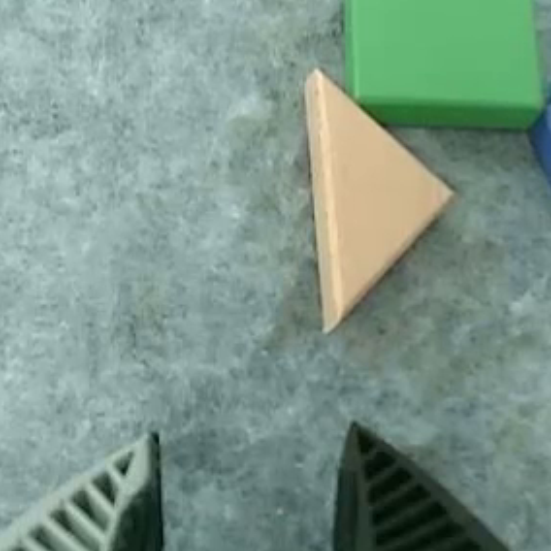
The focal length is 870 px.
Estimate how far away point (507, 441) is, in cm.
15.5
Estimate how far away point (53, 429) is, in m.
0.15
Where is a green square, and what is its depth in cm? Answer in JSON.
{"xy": [443, 51], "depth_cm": 16.1}
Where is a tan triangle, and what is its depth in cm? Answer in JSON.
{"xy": [379, 196], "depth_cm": 15.3}
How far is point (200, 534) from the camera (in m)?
0.15
